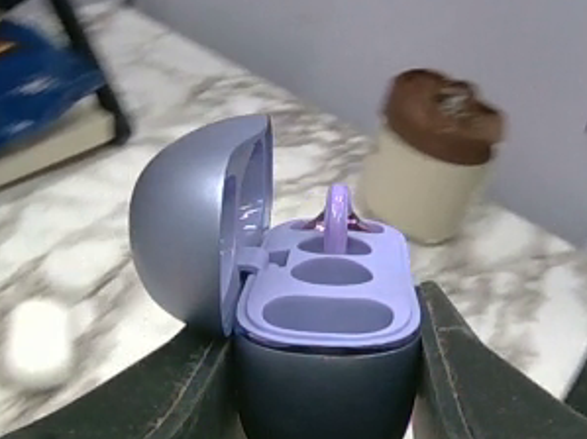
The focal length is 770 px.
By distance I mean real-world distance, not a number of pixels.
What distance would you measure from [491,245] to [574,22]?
235 mm

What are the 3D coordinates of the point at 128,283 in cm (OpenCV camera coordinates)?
(-11.6, 4.5, 56.2)

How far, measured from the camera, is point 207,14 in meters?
0.979

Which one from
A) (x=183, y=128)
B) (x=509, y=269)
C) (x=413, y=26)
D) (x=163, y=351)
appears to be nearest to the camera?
(x=163, y=351)

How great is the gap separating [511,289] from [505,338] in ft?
0.235

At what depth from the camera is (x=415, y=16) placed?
0.819 m

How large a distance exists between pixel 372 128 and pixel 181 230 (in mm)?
811

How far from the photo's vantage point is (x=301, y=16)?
35.48 inches

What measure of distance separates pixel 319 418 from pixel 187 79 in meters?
0.805

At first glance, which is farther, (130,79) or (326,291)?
(130,79)

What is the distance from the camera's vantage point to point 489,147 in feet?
2.107

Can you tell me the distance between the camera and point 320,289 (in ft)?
0.370

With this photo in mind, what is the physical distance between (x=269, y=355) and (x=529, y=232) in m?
0.700

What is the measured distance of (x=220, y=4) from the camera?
3.151 ft

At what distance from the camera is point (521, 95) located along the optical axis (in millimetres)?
784

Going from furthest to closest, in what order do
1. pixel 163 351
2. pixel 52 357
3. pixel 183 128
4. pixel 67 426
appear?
1. pixel 183 128
2. pixel 52 357
3. pixel 163 351
4. pixel 67 426

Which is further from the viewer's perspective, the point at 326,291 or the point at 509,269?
the point at 509,269

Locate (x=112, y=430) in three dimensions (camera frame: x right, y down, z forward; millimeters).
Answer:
(-18, 21, 78)

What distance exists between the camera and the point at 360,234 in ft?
0.456

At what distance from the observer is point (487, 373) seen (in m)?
0.093

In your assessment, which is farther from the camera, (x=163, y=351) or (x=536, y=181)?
(x=536, y=181)

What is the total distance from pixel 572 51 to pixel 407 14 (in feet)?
0.605

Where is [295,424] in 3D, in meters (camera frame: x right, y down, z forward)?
(0.000, 0.022, 0.083)
